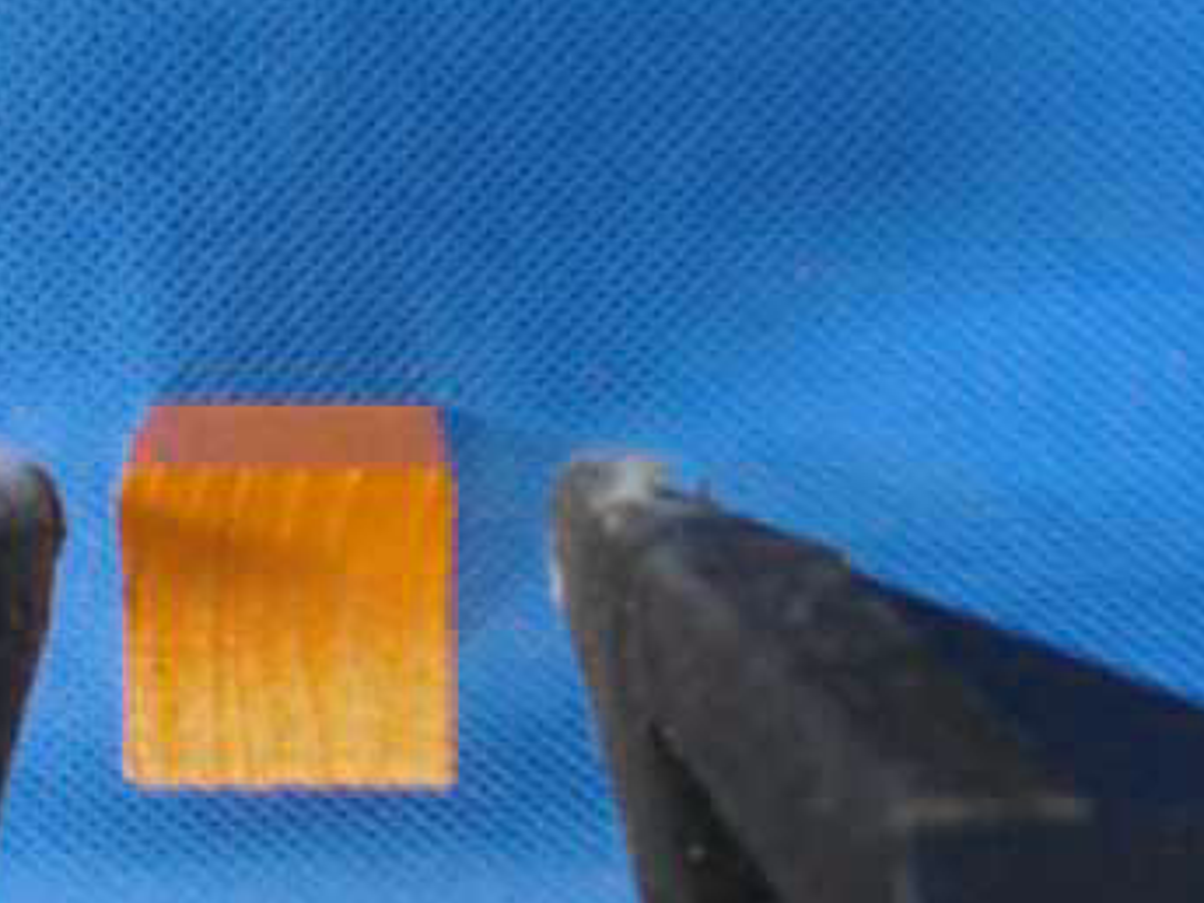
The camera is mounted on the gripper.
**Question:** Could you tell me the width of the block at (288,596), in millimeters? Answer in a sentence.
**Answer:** For the block at (288,596), the width is 24 mm.

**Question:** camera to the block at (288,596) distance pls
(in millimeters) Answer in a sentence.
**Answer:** The block at (288,596) is at a depth of 166 mm.

